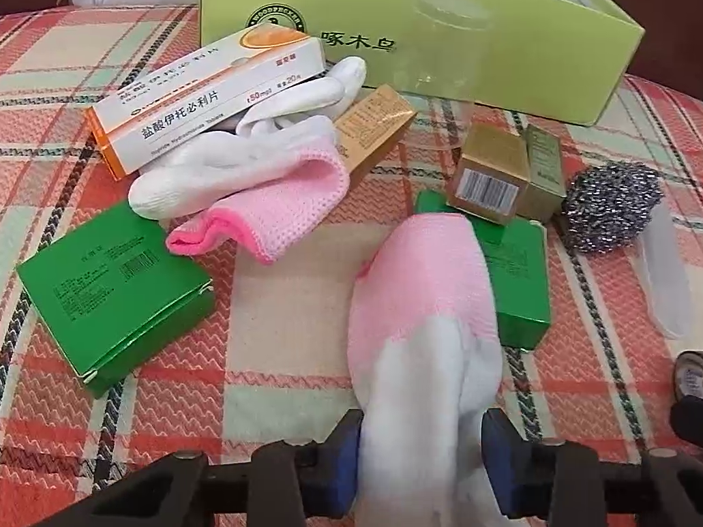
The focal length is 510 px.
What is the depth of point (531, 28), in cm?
27.7
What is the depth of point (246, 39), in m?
0.23
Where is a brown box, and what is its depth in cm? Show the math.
Location: (488, 181)
Edge pixels: (459, 161), (526, 186)
Apparent span = sqrt((526 - 459)**2 + (186 - 161)**2) = 72 px
Physical span ~ 3.1 cm
Distance = focal length * physical span / apparent span = 510 * 3.1 / 72 = 22.0 cm
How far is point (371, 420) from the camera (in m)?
0.14
